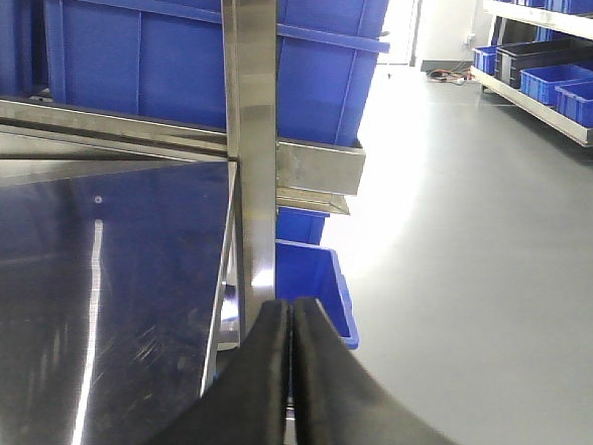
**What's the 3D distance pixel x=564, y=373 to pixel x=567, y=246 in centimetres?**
about 81.0cm

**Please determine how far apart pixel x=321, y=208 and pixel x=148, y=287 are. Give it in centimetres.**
about 41.7cm

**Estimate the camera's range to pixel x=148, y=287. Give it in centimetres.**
about 40.5cm

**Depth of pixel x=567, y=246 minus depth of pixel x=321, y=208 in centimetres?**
about 130.1cm

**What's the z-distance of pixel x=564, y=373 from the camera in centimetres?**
about 143.5cm

